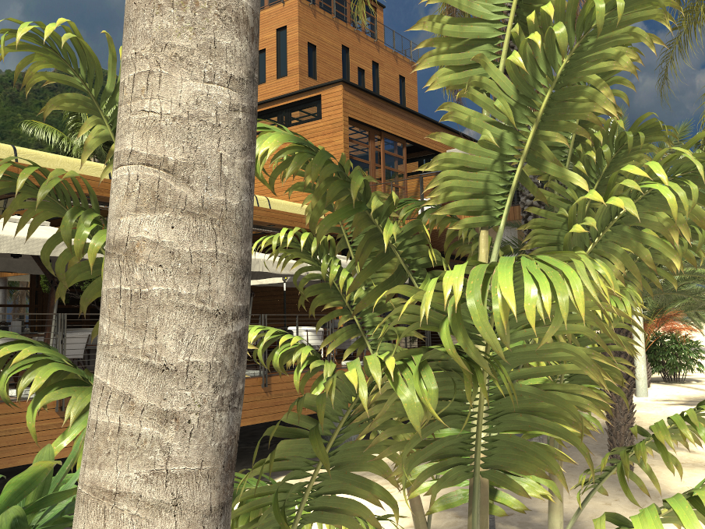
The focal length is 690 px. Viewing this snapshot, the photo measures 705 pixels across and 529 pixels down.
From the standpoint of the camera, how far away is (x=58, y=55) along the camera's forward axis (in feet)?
10.3

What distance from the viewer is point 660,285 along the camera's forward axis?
5872mm

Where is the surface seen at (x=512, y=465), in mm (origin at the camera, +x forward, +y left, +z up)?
(3108, -714, -894)

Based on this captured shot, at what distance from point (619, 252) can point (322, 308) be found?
14175mm

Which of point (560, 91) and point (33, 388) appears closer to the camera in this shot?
point (33, 388)

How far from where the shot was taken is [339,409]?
2.96m

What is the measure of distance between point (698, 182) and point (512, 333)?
59.7 inches

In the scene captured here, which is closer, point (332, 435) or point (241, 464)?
point (332, 435)

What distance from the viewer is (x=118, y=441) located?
171cm

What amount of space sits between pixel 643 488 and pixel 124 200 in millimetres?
4920

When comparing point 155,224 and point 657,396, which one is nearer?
point 155,224

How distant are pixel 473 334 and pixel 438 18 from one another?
5.87 ft

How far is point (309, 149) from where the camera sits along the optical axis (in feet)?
10.5

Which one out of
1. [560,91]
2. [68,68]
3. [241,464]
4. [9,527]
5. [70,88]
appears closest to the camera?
[9,527]

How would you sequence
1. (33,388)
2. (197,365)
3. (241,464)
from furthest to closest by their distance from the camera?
(241,464)
(33,388)
(197,365)

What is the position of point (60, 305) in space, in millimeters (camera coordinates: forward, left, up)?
(18636, 7924, -1119)

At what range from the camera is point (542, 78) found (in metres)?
3.36

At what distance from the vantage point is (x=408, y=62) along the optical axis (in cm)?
3716

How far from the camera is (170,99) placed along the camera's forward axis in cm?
179

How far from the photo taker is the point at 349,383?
2.87 m

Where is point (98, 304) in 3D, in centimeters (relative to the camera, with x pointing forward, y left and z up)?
(1969, 727, -114)

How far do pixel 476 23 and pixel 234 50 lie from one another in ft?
6.61

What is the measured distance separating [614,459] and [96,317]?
1717cm
